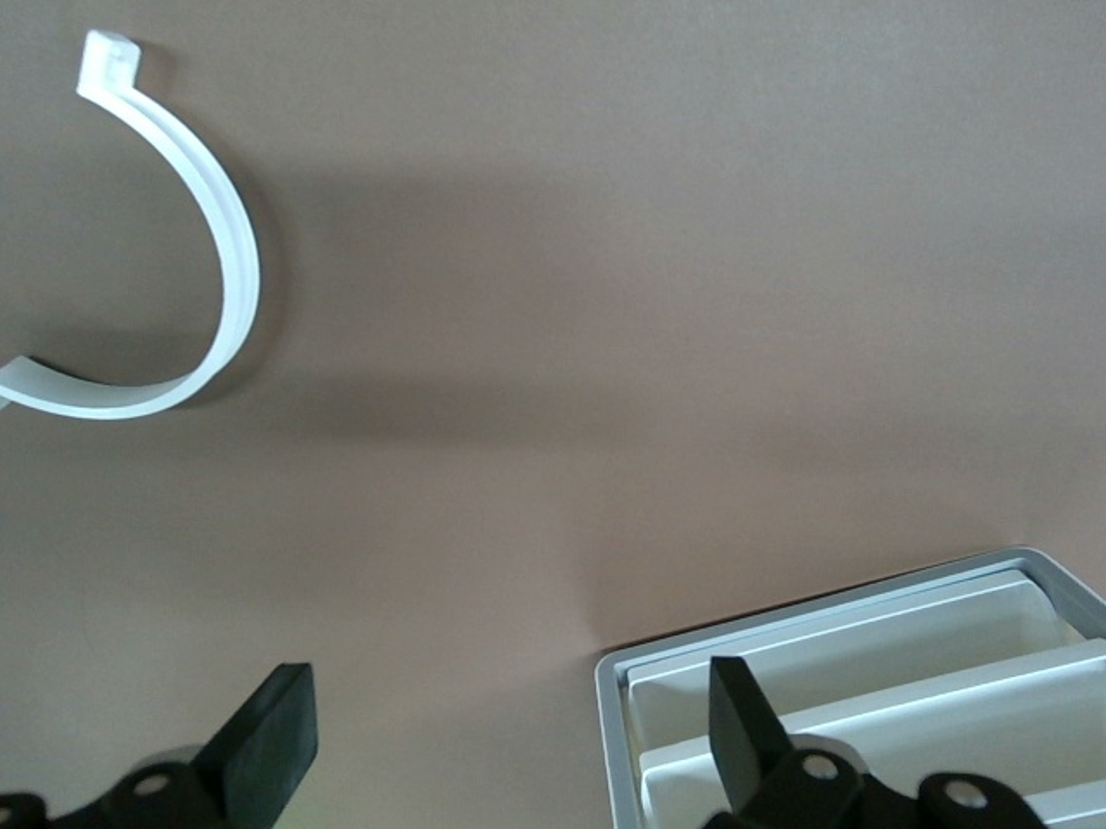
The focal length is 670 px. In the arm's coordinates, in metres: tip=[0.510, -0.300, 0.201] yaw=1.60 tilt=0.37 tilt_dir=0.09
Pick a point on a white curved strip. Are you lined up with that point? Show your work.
White curved strip: at (109, 68)
Where the gripper would land: (526, 367)
Gap right in the picture ≈ -0.163 m
Gap up in the picture ≈ 0.142 m
Picture right, in the arm's axes = (cos(yaw), sin(yaw)) = (cos(1.60), sin(1.60)) = (-0.029, 1.000)
Picture up, in the arm's axes = (-sin(yaw), cos(yaw)) = (-1.000, -0.029)
Move = gap right × picture right + gap up × picture up = -0.163 × (-0.029, 1.000) + 0.142 × (-1.000, -0.029) = (-0.137, -0.167) m
Goal = tip + move = (0.510, -0.300) + (-0.137, -0.167) = (0.373, -0.467) m
Length of the move = √((-0.137)² + (-0.167)²) = 0.216 m
Lined up (within 0.02 m)? 0.216 ≥ 0.02, so no
